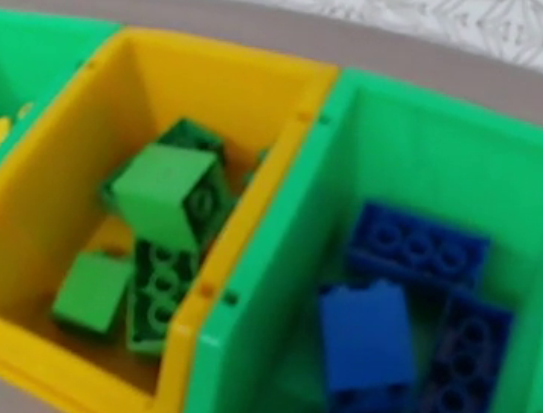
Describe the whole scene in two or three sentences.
A row of plastic bins holds toy building bricks sorted by colour. The yellow bin in the middle contains green bricks, and the green bin on the right contains blue ones. Another green bin is partly visible on the left, with a bit of something yellow inside.

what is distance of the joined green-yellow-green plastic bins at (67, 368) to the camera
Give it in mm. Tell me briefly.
242 mm or so.

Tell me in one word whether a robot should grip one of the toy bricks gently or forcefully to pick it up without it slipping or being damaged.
Gently

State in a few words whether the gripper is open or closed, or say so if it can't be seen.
No gripper is visible.

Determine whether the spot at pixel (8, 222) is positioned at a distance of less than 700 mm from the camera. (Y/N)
Y.

